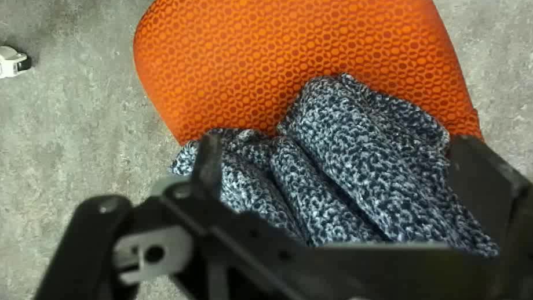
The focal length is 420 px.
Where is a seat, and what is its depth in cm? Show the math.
Pixel: (299, 5)
Edge pixels: (139, 22), (438, 16)
Span in pixels = sqrt((438 - 139)^2 + (22 - 16)^2) = 299 px
Actual span ≈ 51.7 cm
Distance = focal length * actual span / span in pixels = 420 * 51.7 / 299 = 72.6 cm
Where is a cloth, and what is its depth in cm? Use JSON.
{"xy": [340, 181], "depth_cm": 53.9}
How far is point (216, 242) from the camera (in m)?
0.091
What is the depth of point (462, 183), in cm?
15.0
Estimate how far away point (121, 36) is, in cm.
132.1
